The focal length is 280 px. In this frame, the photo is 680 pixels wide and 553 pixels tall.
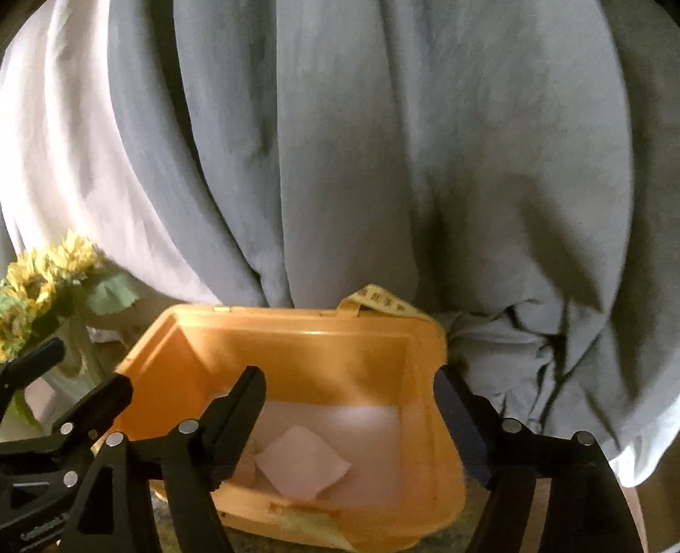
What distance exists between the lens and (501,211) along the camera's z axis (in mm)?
198

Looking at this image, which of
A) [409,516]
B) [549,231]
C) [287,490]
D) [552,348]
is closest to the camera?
[409,516]

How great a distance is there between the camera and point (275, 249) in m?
0.29

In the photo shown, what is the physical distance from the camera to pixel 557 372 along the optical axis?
0.24m

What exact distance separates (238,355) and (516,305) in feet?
1.05

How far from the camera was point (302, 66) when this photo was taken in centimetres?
15.9

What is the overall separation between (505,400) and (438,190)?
0.851 ft

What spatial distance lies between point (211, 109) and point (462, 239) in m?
0.27

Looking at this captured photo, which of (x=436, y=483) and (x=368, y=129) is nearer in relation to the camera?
(x=436, y=483)

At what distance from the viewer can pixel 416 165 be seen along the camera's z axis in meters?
0.26

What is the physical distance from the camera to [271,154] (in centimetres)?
24.3

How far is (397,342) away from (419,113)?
216mm

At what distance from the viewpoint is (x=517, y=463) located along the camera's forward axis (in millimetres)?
51

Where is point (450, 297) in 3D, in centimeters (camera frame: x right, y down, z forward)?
(13.6, 2.5, 32.8)

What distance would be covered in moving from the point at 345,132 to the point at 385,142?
3.1 cm

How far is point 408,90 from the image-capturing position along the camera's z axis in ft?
0.70

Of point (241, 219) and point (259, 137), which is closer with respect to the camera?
point (259, 137)

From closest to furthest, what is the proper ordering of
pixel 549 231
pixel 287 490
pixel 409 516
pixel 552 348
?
pixel 409 516
pixel 549 231
pixel 287 490
pixel 552 348

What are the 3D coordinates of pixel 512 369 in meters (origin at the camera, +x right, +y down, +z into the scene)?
(0.196, 0.104, 0.265)

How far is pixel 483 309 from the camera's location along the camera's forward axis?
0.985 feet

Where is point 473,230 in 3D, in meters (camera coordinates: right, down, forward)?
(0.121, -0.043, 0.235)

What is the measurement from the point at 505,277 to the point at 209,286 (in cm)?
33.8
